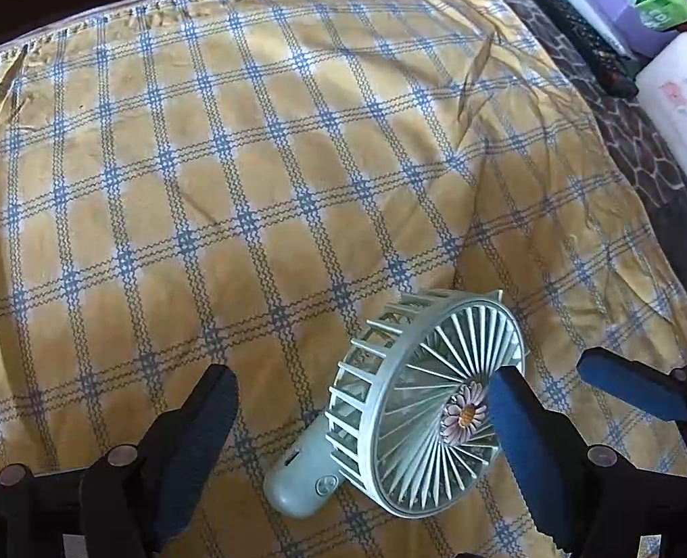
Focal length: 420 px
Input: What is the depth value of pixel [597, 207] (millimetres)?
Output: 229 mm.
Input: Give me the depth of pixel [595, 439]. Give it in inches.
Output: 7.1 in.
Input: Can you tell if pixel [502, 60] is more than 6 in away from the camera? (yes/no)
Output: Yes.
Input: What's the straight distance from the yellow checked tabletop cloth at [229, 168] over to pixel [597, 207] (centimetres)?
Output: 22.1 cm.
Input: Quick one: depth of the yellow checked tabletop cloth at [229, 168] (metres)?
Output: 0.192 m.
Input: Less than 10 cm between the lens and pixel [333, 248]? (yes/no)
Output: No.
